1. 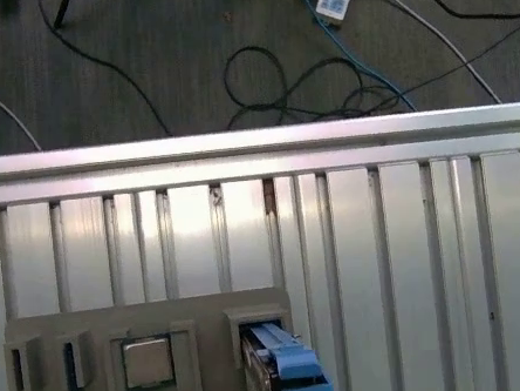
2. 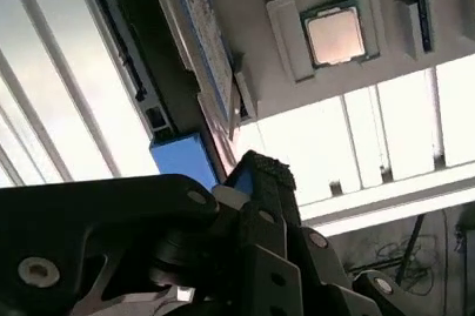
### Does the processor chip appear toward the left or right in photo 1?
left

